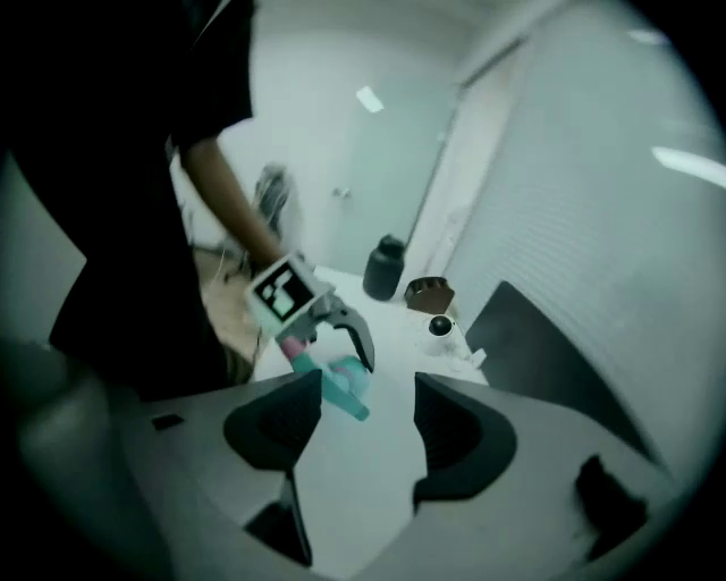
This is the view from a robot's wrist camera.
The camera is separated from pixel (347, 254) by 2.081 m.
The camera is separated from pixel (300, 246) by 2.094 m.
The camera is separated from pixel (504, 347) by 0.352 m.
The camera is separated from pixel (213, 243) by 1.905 m.
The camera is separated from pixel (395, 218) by 1.794 m.
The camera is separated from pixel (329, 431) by 0.250 m.
